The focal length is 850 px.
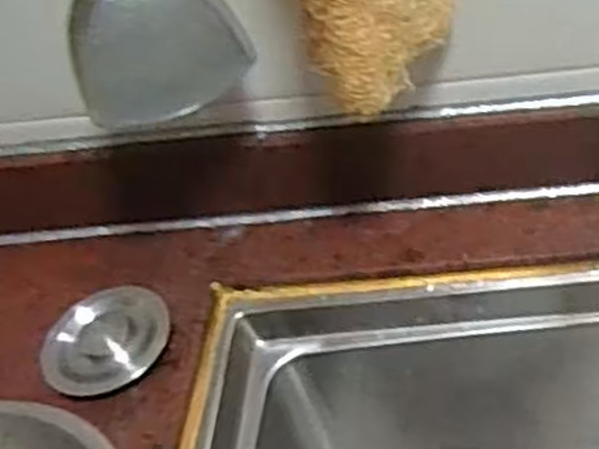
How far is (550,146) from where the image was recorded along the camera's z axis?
0.61 metres

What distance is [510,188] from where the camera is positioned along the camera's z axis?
641mm

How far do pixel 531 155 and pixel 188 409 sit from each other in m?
0.30

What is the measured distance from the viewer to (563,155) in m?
0.61

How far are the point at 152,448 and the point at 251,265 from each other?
0.15 m

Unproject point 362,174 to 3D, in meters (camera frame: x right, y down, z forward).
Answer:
(0.049, -0.038, 0.639)

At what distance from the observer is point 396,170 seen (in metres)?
0.64

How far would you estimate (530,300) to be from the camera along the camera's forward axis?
612mm

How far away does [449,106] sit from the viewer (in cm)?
60.8

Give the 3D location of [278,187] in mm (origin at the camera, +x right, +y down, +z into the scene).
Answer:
(-12, -30, 679)

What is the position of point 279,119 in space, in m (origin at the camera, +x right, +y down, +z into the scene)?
(-0.011, -0.078, 0.637)

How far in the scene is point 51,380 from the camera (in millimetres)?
644

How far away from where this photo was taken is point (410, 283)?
63.1 cm

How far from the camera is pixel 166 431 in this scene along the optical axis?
1.976 feet

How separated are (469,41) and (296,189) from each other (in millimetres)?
181

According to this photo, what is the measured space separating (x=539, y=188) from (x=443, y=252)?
91mm
